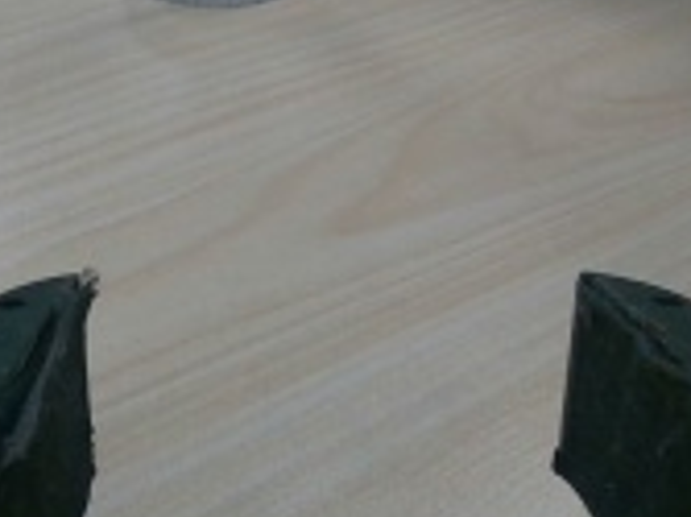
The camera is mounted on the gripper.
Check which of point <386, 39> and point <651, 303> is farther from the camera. point <386, 39>
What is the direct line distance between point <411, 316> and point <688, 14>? 16.9 centimetres
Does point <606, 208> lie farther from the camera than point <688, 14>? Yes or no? no
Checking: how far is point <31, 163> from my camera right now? 20.7 centimetres
